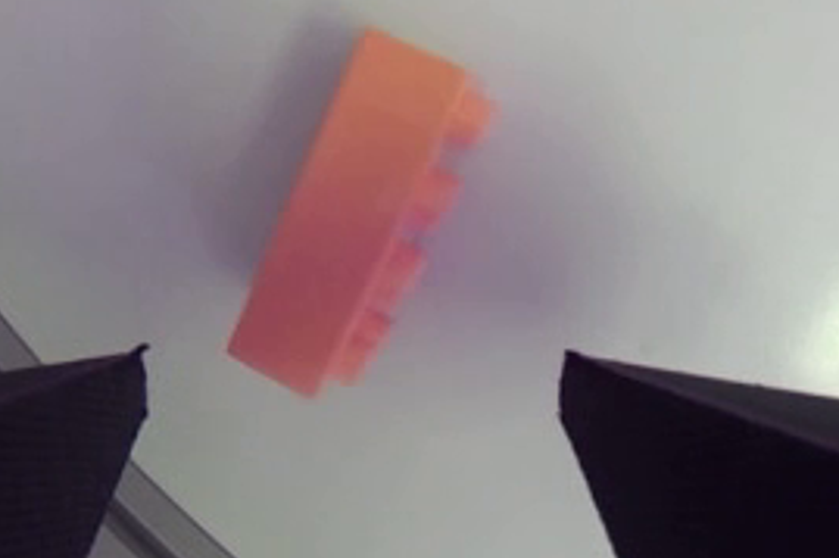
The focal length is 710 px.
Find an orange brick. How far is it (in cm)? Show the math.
Location: (360, 210)
Edges: (290, 385), (433, 54)
Apparent size = sqrt((433 - 290)**2 + (385 - 54)**2) = 361 px
True size ~ 6.2 cm
Depth = focal length * true size / apparent size = 710 * 6.2 / 361 = 12.2 cm
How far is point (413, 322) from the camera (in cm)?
14.6
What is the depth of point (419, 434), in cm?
14.8
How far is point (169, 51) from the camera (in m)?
0.155
